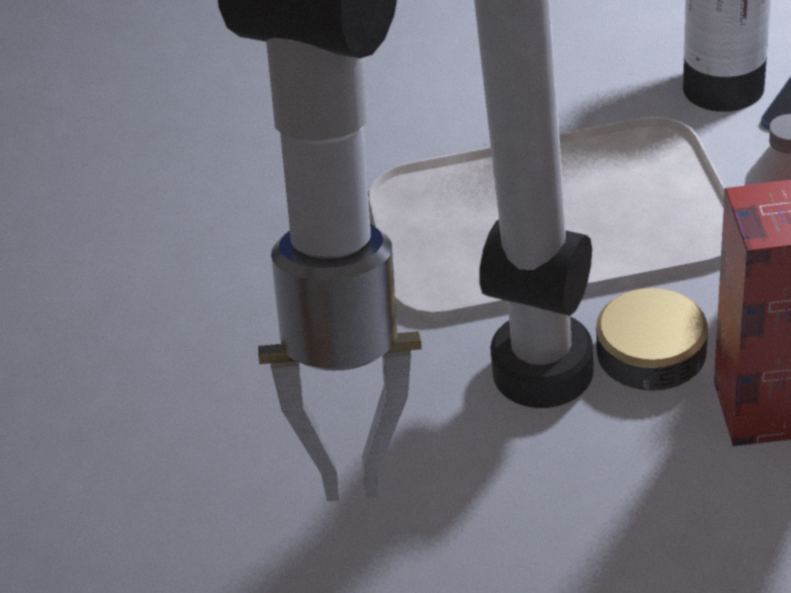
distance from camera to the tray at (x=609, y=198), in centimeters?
127 cm
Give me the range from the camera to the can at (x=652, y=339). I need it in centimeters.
110 cm
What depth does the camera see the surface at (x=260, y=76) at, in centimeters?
147 cm
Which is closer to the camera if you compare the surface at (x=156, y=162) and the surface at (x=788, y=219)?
the surface at (x=788, y=219)
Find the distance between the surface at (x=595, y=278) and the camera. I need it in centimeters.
120 cm
